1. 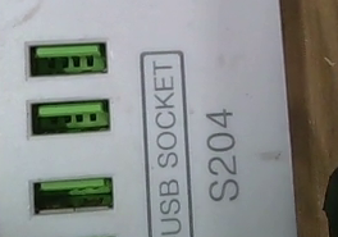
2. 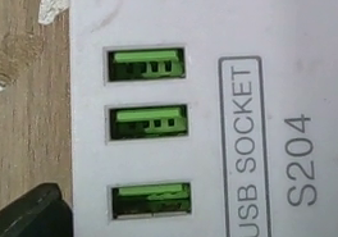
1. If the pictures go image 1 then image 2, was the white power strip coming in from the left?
yes
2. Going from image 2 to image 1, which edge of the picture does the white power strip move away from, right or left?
right
